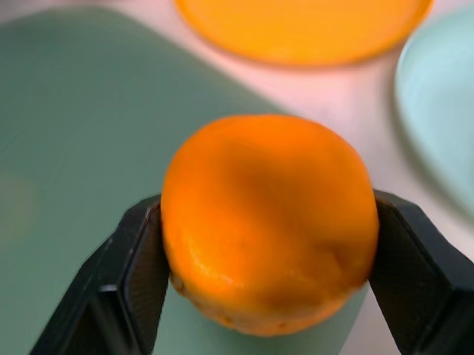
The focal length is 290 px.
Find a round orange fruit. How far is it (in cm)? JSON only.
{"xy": [268, 222], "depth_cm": 6.7}
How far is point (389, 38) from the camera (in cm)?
20.0
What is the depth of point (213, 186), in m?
0.071
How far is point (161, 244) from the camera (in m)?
0.076
